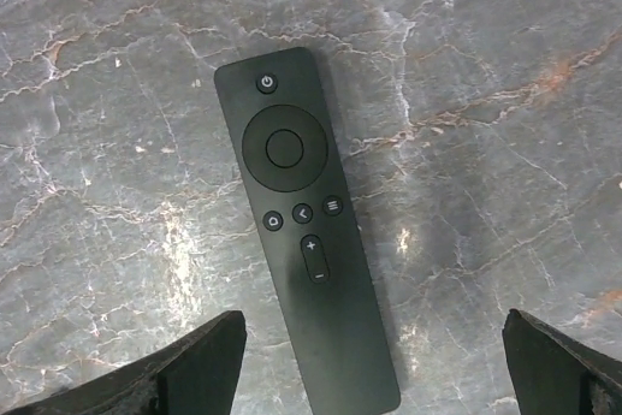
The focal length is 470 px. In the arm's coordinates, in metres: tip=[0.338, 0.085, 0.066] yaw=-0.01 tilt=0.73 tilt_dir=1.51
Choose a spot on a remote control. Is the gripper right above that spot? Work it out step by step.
Remote control: pixel (270, 94)
Where the gripper would land: (367, 291)
Offset right in the picture ≈ -0.035 m
Offset up in the picture ≈ 0.077 m
Picture right, in the arm's axes = (cos(yaw), sin(yaw)) = (cos(-0.01), sin(-0.01)) = (1.000, -0.010)
Picture up, in the arm's axes = (-sin(yaw), cos(yaw)) = (0.010, 1.000)
Move = offset right * picture right + offset up * picture up = -0.035 * (1.000, -0.010) + 0.077 * (0.010, 1.000) = (-0.034, 0.077) m
New position = tip + move = (0.338, 0.085) + (-0.034, 0.077) = (0.304, 0.162) m
Distance to move = sqrt((-0.034)^2 + 0.077^2) = 0.084 m
Lined up (within 0.02 m)? 0.084 >= 0.02, so no
